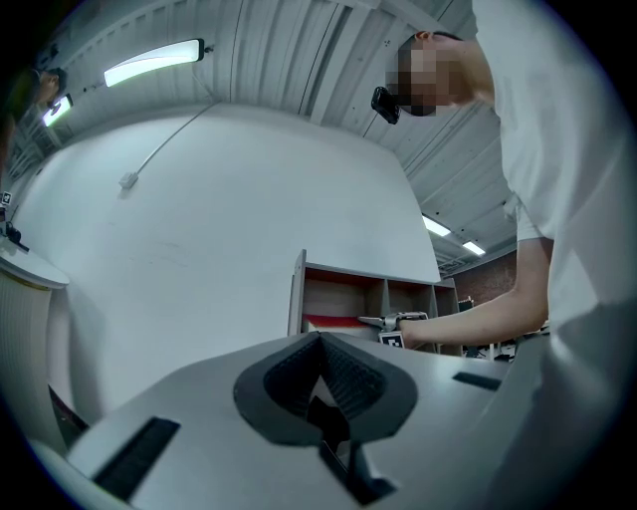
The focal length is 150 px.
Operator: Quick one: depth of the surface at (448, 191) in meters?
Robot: 1.77 meters
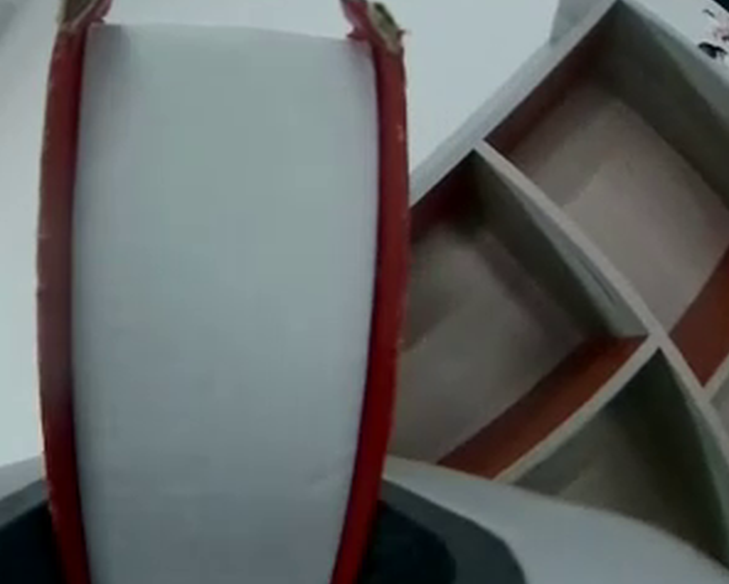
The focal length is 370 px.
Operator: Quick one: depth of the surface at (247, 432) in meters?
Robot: 0.07 meters
